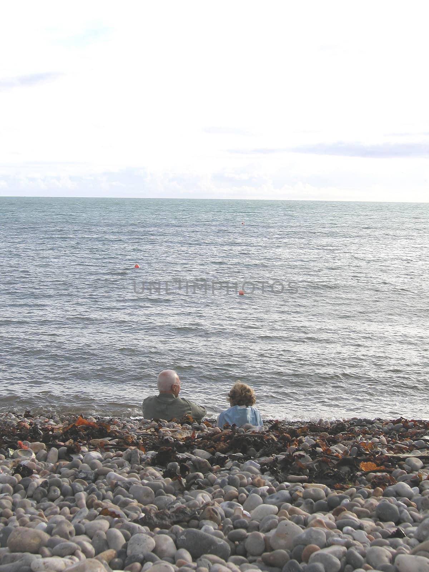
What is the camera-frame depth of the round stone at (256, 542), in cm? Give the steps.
Opposite edges: (255, 531), (255, 556)
Actual size parallel to the image plane ≈ 15.7 cm
Apparent size = 556 - 531 = 25 px
Focal length ≈ 520 px
Distance from the camera = focal length × actual size / apparent size = 520 × 15.7 / 25 = 326.6 cm
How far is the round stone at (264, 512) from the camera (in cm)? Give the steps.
Opposite edges: (251, 519), (277, 507)
Actual size parallel to the image plane ≈ 20.7 cm
Apparent size = √((277 - 251)² + (519 - 507)²) = 29 px
Distance from the camera = focal length × actual size / apparent size = 520 × 20.7 / 29 = 371.2 cm
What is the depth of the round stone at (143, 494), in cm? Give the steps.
Opposite edges: (129, 487), (154, 500)
Actual size parallel to the image plane ≈ 21.3 cm
Apparent size = √((154 - 129)² + (500 - 487)²) = 28 px
Distance from the camera = focal length × actual size / apparent size = 520 × 21.3 / 28 = 395.6 cm
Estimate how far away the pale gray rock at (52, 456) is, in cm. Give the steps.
Opposite edges: (52, 447), (52, 464)
Actual size parallel to the image plane ≈ 15.6 cm
Apparent size = 464 - 447 = 17 px
Distance from the camera = focal length × actual size / apparent size = 520 × 15.6 / 17 = 477.2 cm
